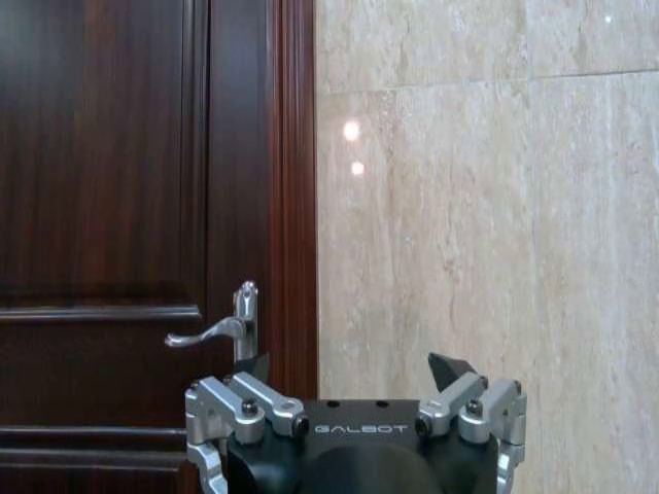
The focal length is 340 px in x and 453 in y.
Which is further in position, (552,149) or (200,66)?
(200,66)

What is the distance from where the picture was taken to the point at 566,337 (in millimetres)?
367

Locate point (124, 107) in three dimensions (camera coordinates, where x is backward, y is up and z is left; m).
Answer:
(-0.541, 0.176, 0.342)

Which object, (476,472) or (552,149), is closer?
(476,472)

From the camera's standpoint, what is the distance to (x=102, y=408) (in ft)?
1.692

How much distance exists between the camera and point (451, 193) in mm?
387

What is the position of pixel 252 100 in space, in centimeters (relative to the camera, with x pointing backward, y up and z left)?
(-51.7, 17.6, 12.5)

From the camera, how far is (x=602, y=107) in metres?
0.376

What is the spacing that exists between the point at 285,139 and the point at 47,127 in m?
0.454

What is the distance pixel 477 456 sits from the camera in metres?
0.118

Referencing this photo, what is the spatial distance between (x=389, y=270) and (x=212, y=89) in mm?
358

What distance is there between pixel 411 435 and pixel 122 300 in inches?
21.31

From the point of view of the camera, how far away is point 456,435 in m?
0.126

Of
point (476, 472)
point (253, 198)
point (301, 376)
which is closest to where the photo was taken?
point (476, 472)

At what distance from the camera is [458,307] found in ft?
1.244

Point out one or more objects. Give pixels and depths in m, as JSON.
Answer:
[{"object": "silver door handle", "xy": [222, 327], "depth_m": 0.453}]

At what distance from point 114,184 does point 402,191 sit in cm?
45.8

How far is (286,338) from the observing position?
0.374m
